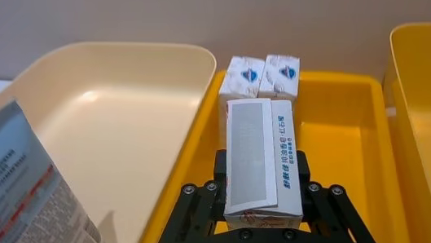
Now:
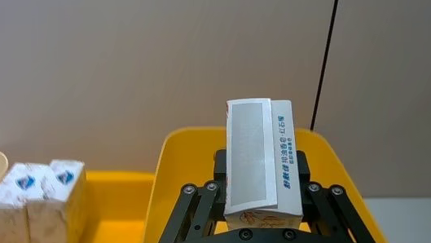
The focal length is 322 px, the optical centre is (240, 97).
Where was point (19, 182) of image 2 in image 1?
[244, 74]
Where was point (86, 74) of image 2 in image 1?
out of view
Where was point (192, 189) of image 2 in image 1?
on the gripper
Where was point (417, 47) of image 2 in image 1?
out of view
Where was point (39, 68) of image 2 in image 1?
out of view
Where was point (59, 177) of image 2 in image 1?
[282, 71]
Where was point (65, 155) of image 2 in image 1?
[263, 54]
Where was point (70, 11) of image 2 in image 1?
out of view
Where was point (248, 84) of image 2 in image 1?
out of view
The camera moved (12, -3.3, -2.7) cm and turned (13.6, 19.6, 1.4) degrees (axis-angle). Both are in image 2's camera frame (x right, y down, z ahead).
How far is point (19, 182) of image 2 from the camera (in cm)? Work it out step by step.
Match in image 1: (244, 74)
Lens distortion: small
Corrected for the turn = (244, 74) rotated by (-13.6, -19.6, -1.4) degrees = (129, 154)
Shift in x = 129 - 19 = 110 px
Pixels from centre = 129 - 240 = -111 px
Depth = (focal length * move right - pixels from centre * move ahead) / shift = (322 * 12 - (-111) * (-2.7)) / 110 = (3864 - 299.7) / 110 = 3564.3 / 110 = 32.4 cm
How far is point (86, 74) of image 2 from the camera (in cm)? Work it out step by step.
Match in image 1: out of view, so can't triangulate
Depth ~ 36.7 cm
